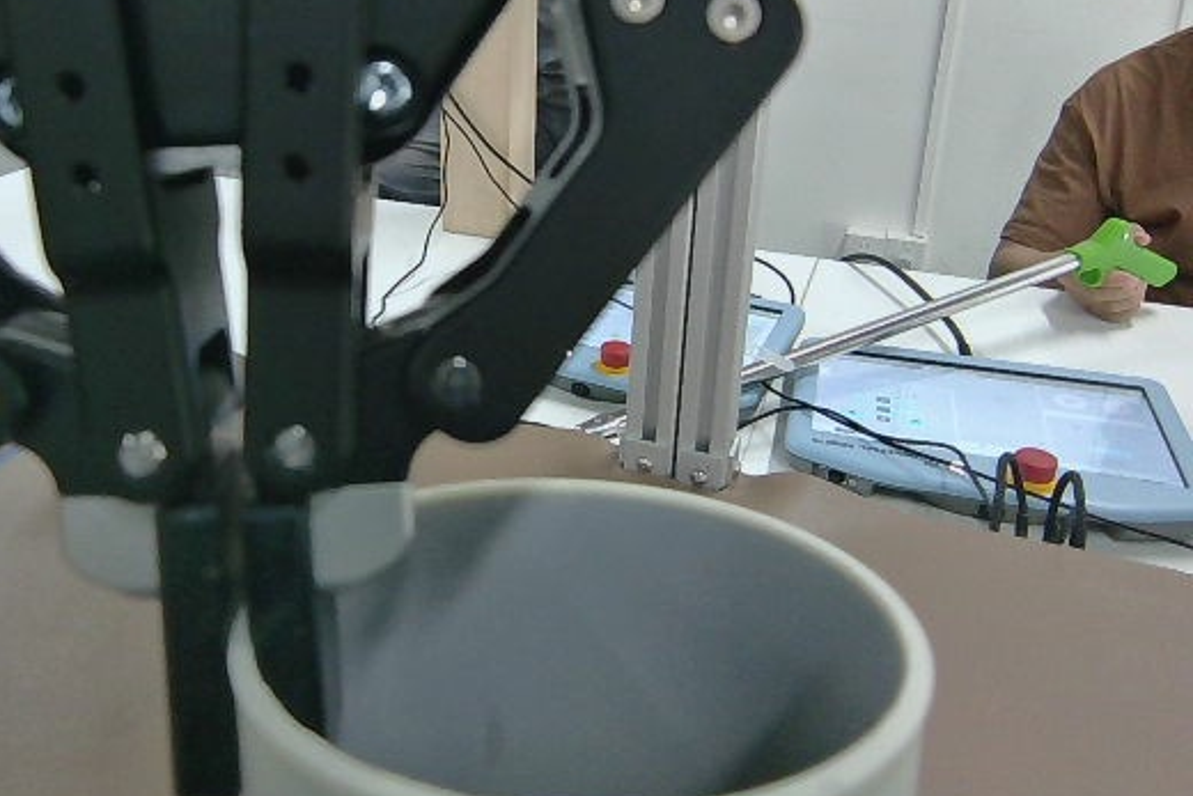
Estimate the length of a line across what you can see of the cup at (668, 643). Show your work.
True size ≈ 8.2 cm
Edge pixels: (232, 643), (928, 643)
Apparent size = 928 − 232 = 696 px
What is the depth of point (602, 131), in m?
0.12
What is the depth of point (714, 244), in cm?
58.9
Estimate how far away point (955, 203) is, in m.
2.38
